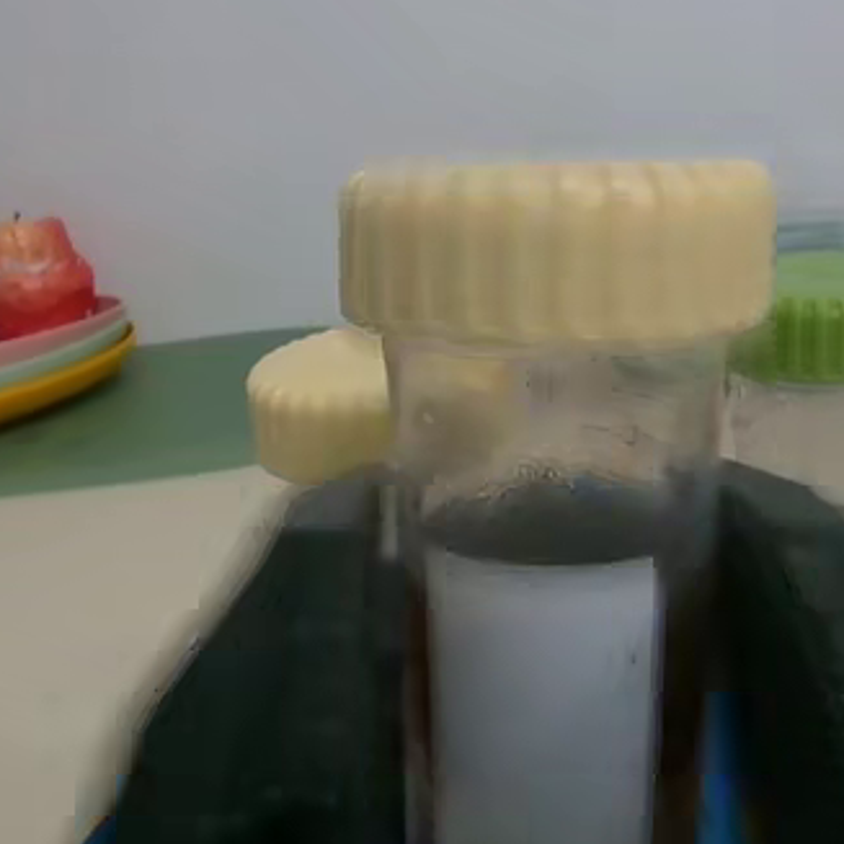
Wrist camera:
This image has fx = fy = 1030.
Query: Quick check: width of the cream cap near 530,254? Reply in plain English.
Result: It measures about 0.012m.
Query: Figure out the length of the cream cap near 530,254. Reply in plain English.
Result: Approximately 0.034m.
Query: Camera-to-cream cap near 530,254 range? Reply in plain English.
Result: Its depth is about 0.072m.
